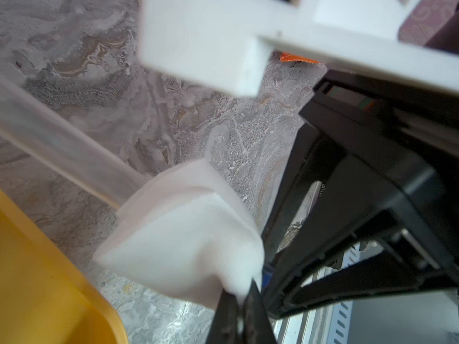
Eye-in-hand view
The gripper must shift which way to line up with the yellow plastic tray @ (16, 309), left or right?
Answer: left
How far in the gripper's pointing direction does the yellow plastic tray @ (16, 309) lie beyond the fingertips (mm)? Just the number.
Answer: 31
